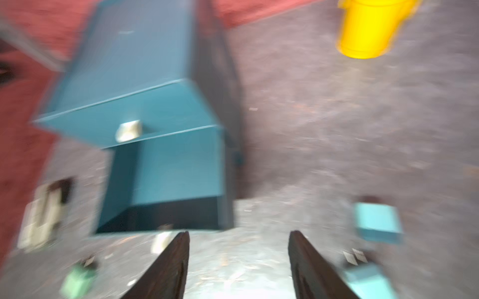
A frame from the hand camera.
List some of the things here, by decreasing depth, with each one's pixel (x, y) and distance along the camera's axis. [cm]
- green block: [79, 281], 31.8 cm
- yellow bucket: [369, 27], 29.5 cm
- light blue cube: [375, 222], 22.7 cm
- light blue cube: [375, 285], 20.5 cm
- beige plastic object: [129, 131], 18.3 cm
- blue drawer cabinet: [154, 84], 14.8 cm

